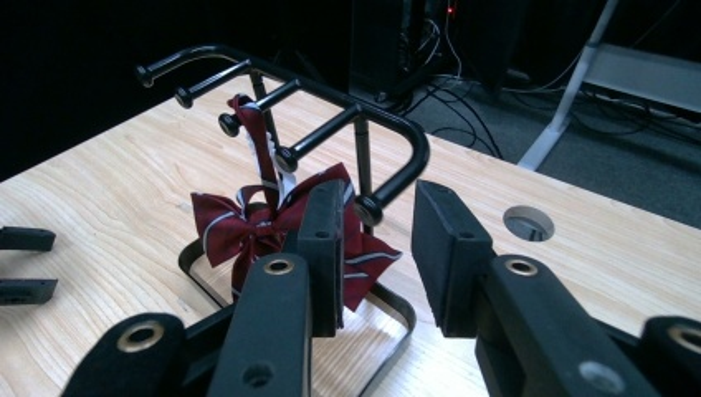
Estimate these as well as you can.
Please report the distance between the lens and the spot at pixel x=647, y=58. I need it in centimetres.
118.9 centimetres
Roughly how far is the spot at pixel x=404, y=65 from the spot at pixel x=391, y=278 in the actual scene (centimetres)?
153.7 centimetres
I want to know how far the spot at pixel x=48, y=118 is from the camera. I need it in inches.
31.4 inches
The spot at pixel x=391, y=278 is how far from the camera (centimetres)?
32.6 centimetres
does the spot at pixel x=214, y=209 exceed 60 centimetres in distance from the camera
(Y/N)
N
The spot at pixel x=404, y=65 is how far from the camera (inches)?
66.0 inches
